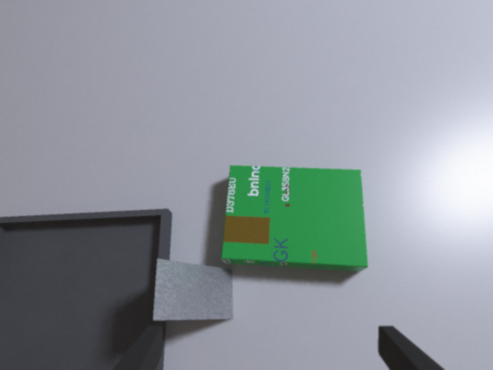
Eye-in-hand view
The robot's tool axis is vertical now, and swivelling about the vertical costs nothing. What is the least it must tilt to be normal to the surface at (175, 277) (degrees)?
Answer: 54°
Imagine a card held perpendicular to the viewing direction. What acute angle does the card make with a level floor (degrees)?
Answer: 23°
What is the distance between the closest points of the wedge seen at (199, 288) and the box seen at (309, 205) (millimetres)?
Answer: 5 mm
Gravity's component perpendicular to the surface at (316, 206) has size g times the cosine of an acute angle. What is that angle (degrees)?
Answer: 0°
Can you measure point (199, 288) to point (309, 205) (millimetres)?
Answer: 121 mm
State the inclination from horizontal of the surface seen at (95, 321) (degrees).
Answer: 0°
